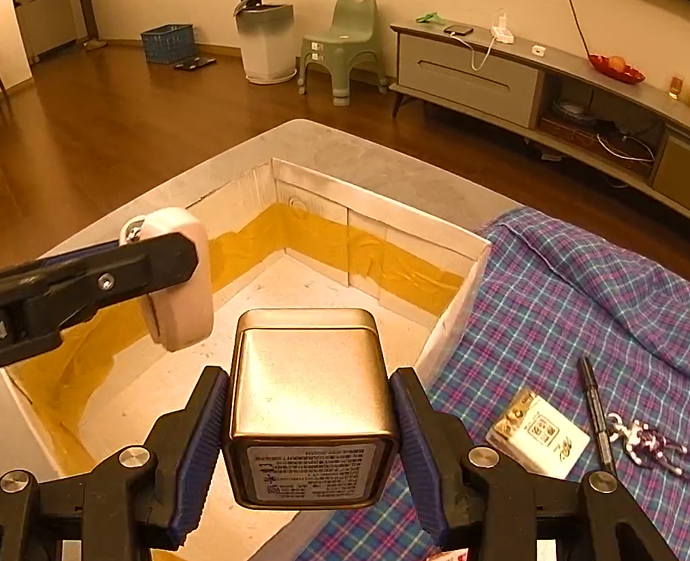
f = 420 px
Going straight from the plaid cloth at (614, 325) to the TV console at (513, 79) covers 120.6 cm.
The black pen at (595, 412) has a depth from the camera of 30.6 cm.
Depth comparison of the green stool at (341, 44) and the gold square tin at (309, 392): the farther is the green stool.
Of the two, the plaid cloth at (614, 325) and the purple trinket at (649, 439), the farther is the plaid cloth.
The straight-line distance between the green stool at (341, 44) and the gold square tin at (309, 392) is 193.6 cm.
